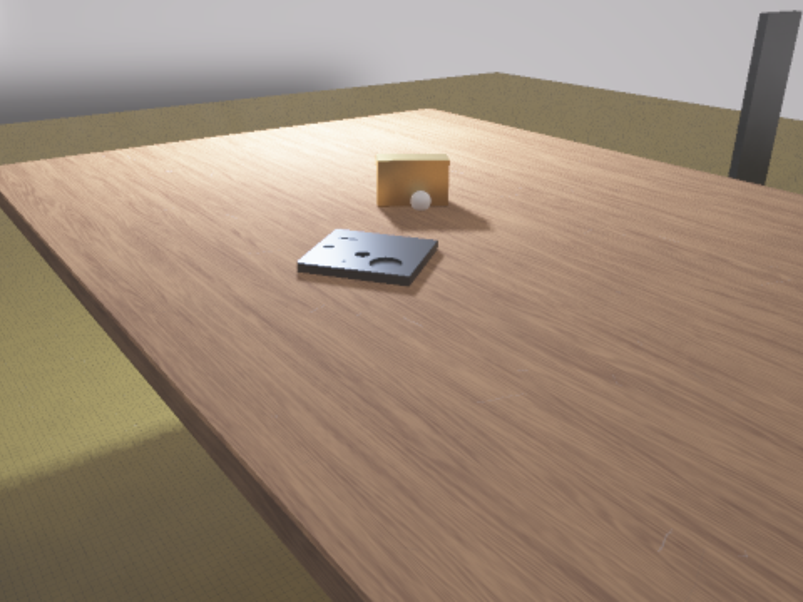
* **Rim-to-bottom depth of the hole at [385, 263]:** 0.4 cm
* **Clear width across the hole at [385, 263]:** 3.3 cm
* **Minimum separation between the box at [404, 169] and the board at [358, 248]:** 12.3 cm
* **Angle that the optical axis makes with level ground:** 24°
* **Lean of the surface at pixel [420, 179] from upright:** 0°
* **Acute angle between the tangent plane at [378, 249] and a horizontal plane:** 1°
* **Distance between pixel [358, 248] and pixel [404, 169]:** 19.0 cm
